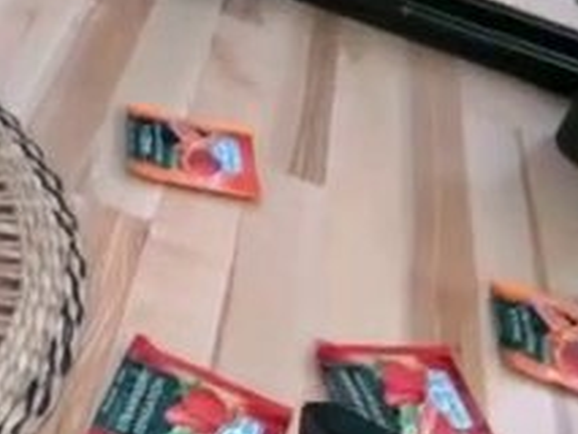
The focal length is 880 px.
please estimate depth for point [576, 345]
Round it. Say it as you would aloud. fifty-one centimetres
Between point [465, 115] and point [14, 174], which is further from where the shot was taken? point [465, 115]
Could you work out the distance between point [389, 55] and point [280, 74]? Round it. Say it as you would aloud. eleven centimetres
For this image, is point [175, 120] less than 40 centimetres away from the camera? Write 1 for yes and 0 for no. 0
From where this photo was taken, how far away is point [544, 259]? Round it. Say it as you would aloud. fifty-seven centimetres
From where this photo was taken, how far away is point [280, 74]? Round it. Say it as you would aloud. sixty-two centimetres
